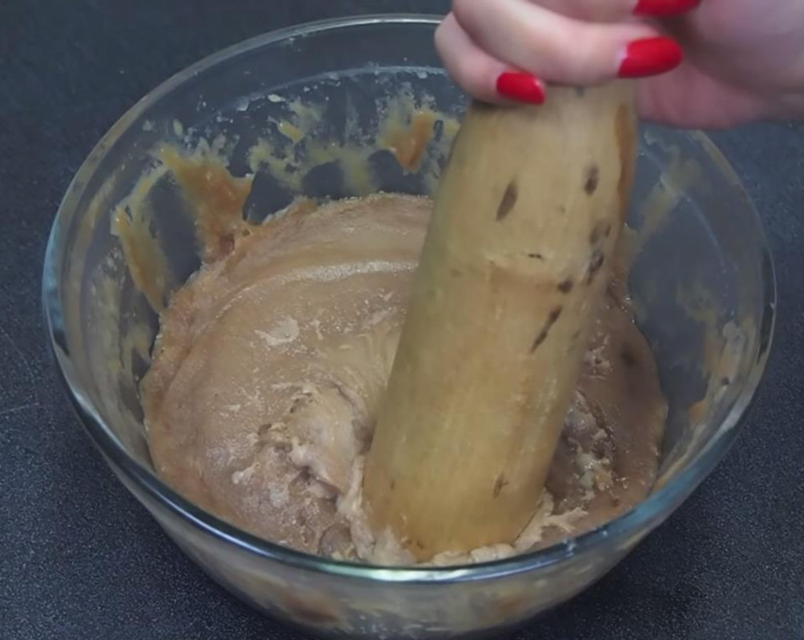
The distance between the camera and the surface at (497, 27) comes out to 35.9 cm.
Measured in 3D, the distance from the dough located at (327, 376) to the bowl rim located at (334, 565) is 12.2 cm.
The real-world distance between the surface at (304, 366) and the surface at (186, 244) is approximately 7.1 cm.
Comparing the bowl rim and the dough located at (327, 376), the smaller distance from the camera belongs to the bowl rim.
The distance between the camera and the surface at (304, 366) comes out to 51.3 cm.
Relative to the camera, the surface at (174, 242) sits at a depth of 54.6 cm.
